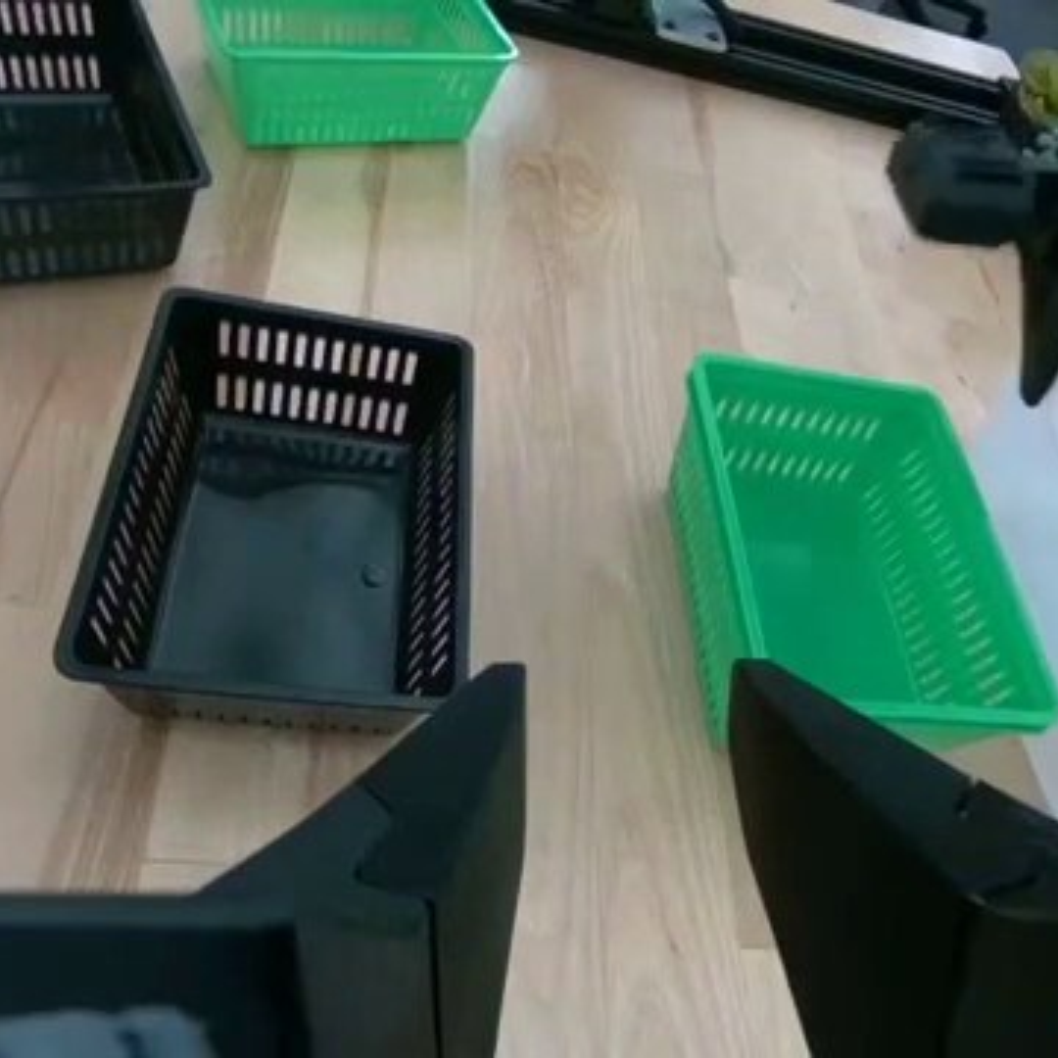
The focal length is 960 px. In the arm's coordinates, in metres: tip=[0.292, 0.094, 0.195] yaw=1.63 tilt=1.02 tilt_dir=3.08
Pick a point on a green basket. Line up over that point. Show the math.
Green basket: at (859, 545)
Spot straight below the gripper: (438, 1029)
Gap right in the picture: about 0.170 m
Gap up in the picture: about 0.195 m
Picture right, in the arm's axes = (cos(yaw), sin(yaw)) = (cos(1.63), sin(1.63)) = (-0.059, 0.998)
Picture up, in the arm's axes = (-sin(yaw), cos(yaw)) = (-0.998, -0.059)
Move = gap right * picture right + gap up * picture up = 0.170 * (-0.059, 0.998) + 0.195 * (-0.998, -0.059) = (-0.205, 0.158) m
New position = tip + move = (0.292, 0.094) + (-0.205, 0.158) = (0.087, 0.252) m
Distance to move = sqrt((-0.205)^2 + 0.158^2) = 0.259 m
Lined up before moving (within 0.02 m)? 0.259 >= 0.02, so no
